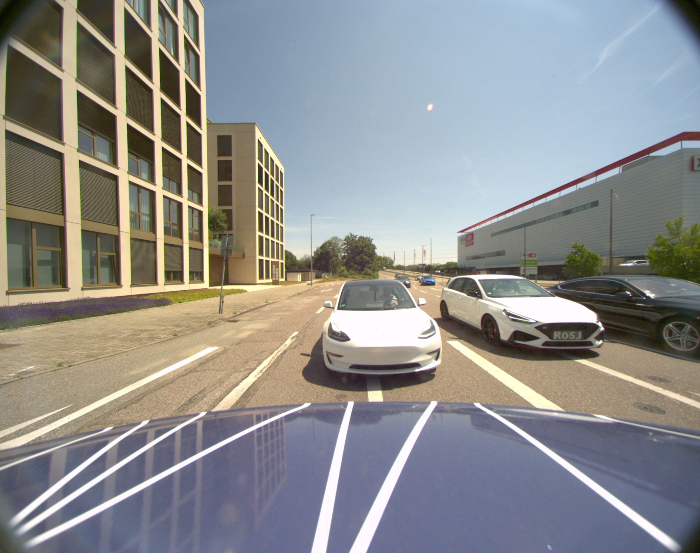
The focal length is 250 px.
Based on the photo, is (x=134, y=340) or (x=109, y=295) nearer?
(x=134, y=340)

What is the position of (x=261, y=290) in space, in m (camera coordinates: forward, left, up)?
(25.76, 9.42, -1.17)

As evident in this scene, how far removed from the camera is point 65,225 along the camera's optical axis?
39.0 ft

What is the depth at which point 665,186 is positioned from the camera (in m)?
53.0

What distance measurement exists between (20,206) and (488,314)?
59.5 feet

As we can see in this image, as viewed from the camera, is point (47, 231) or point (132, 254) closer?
point (47, 231)

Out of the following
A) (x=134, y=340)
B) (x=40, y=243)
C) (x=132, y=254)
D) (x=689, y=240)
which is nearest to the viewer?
(x=134, y=340)

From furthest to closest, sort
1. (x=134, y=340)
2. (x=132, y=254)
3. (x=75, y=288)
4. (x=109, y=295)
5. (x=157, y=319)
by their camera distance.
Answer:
(x=132, y=254), (x=109, y=295), (x=75, y=288), (x=157, y=319), (x=134, y=340)

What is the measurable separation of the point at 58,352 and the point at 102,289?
406 inches

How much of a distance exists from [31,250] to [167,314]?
6.33 meters

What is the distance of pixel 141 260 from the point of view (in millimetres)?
16268

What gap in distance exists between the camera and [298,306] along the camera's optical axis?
14121mm

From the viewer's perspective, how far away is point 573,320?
14.6ft

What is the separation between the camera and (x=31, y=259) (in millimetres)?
12151

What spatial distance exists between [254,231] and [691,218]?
85.0 m

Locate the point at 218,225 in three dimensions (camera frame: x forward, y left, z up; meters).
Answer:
(31.56, 17.09, 6.85)

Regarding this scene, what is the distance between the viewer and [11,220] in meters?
10.1

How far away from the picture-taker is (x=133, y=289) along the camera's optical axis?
1550 cm

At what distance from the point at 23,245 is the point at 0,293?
2367 millimetres

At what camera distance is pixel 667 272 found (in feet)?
86.2

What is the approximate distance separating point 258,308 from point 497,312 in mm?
11347

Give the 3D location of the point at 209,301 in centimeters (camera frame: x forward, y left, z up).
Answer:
(1591, 921, -144)

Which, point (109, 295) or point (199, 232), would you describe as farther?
point (199, 232)
